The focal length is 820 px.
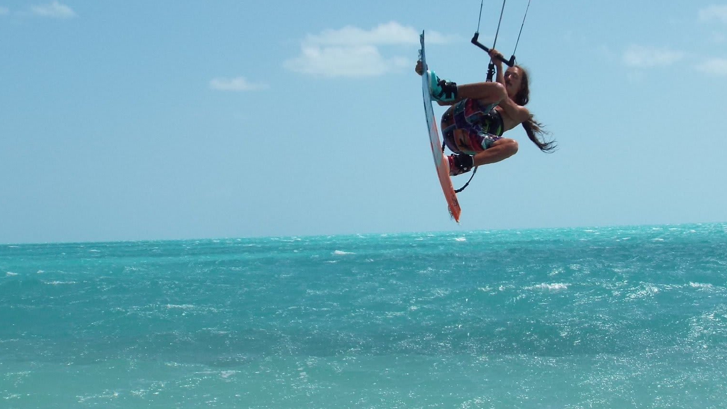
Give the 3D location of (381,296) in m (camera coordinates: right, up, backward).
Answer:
(0.47, -2.38, -21.38)

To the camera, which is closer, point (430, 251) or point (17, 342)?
point (17, 342)

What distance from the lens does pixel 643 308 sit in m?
17.4

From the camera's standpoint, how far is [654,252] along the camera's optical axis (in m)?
42.6

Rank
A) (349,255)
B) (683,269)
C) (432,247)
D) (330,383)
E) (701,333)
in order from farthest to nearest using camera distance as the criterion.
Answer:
(432,247)
(349,255)
(683,269)
(701,333)
(330,383)

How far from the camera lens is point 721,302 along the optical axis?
1770cm

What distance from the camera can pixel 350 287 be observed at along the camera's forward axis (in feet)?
79.2

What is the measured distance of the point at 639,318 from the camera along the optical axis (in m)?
16.1

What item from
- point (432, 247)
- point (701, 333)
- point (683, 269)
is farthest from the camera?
point (432, 247)

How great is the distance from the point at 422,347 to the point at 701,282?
11445 millimetres

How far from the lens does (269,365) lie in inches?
511

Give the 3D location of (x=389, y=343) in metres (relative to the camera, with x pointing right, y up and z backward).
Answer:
(0.46, -2.42, -14.35)

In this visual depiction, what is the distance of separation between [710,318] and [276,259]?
32340 mm

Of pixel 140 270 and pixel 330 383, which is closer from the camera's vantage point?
pixel 330 383

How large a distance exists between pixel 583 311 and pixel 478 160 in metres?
9.52

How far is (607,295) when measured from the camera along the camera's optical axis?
19.9 meters

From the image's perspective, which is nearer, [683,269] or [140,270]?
[683,269]

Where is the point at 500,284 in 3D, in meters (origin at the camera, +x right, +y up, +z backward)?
(4.00, -2.34, -23.57)

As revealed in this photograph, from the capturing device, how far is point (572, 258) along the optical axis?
38.1 meters

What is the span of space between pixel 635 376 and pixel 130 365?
7.77 meters

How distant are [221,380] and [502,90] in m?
6.30

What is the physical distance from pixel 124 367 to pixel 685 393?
841 centimetres

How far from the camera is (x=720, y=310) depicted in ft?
54.4
